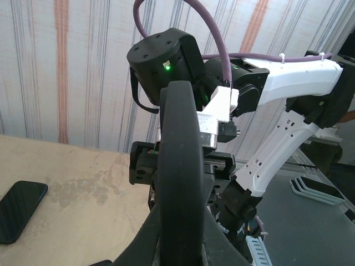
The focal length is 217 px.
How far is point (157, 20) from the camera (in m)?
0.597
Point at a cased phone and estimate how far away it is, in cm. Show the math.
Position in the image: (320, 188)
Opposite edges: (299, 181), (343, 196)
Size in the image = sqrt((343 - 299)**2 + (196 - 181)**2) = 46 px
Actual size ~ 15.6 cm
Distance = focal length * actual size / size in the image = 217 * 15.6 / 46 = 73.6 cm
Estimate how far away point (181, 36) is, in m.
0.219
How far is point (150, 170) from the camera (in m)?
0.199
